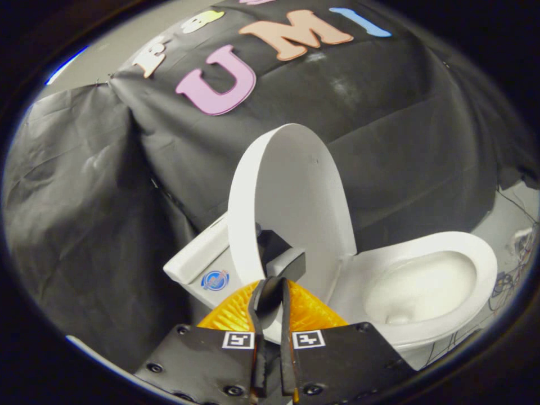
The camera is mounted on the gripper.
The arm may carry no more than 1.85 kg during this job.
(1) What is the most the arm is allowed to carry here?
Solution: 1.85 kg
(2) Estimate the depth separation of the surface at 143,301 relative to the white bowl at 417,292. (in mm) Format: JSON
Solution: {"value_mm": 118}
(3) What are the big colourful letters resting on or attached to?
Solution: They are on the black fabric.
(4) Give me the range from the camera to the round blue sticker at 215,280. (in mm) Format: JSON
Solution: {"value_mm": 256}
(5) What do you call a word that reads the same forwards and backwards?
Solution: It is called a palindrome.
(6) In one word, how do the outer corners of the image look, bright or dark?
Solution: Dark
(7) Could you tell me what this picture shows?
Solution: A wide-angle view shows a gripper in front of a white toilet, with black fabric and colourful letters behind it.
